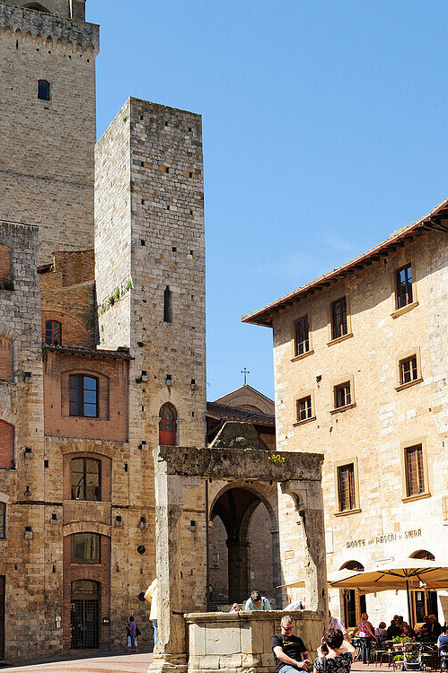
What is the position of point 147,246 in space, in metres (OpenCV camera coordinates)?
(-2.97, -3.51, 43.06)

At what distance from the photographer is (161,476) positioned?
1802 centimetres

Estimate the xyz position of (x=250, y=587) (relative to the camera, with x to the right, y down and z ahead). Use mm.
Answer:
(1084, 10118, 44750)

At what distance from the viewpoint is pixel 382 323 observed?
33.0m

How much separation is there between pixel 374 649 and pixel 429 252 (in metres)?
11.3

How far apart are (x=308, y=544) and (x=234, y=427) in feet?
7.89

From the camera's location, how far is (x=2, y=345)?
3915 cm

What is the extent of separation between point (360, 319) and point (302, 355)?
3.14 metres

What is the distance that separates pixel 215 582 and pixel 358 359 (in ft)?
54.2

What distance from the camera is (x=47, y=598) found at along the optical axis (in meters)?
37.8

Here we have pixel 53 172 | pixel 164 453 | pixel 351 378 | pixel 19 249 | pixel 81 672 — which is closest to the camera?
pixel 164 453

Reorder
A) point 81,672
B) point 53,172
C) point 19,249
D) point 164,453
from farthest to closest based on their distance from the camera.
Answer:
point 53,172 → point 19,249 → point 81,672 → point 164,453

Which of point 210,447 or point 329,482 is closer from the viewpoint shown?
point 210,447

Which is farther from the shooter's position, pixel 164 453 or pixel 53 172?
pixel 53 172

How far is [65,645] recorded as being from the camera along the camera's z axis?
37820mm

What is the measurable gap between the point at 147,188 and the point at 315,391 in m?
12.4

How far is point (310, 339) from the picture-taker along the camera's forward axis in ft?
120

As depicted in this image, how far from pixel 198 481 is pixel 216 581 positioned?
29.7 meters

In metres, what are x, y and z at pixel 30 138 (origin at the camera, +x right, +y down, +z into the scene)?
(-9.55, -9.80, 54.58)

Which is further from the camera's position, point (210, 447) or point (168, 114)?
point (168, 114)

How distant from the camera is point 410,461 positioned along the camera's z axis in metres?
31.4

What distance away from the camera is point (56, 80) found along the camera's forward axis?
55896mm

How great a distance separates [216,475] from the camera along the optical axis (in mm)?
18282
